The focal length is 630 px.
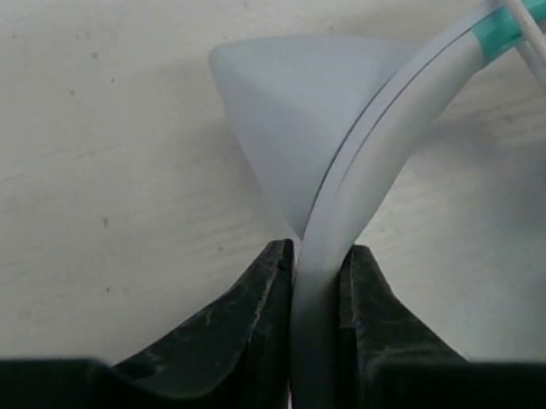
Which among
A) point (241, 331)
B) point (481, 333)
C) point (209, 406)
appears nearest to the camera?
point (209, 406)

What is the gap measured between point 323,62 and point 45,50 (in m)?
0.106

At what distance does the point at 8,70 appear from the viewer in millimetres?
201

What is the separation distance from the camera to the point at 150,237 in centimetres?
19.5

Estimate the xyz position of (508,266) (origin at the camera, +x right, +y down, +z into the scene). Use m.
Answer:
(0.076, 0.020, 0.195)

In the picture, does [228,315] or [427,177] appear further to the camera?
[427,177]

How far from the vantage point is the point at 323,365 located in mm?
128

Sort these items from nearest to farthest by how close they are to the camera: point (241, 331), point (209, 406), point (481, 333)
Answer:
point (209, 406) < point (241, 331) < point (481, 333)

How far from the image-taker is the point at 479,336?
0.192 m

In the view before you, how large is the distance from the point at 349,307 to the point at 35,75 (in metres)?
0.142

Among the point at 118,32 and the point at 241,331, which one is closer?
the point at 241,331

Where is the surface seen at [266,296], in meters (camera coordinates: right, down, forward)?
(-0.001, 0.016, 0.109)

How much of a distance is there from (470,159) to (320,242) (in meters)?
0.093

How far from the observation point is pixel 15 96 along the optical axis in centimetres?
20.0

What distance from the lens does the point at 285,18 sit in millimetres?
205

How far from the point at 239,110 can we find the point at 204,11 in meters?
0.076

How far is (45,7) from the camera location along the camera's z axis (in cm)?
20.4

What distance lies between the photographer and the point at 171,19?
205mm

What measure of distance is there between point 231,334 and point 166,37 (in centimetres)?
13.5

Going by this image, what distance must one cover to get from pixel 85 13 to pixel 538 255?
0.543 feet

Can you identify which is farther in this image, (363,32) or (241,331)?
(363,32)

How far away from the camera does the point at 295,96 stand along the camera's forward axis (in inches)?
5.30

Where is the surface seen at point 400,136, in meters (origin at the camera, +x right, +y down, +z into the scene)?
(0.027, -0.014, 0.129)
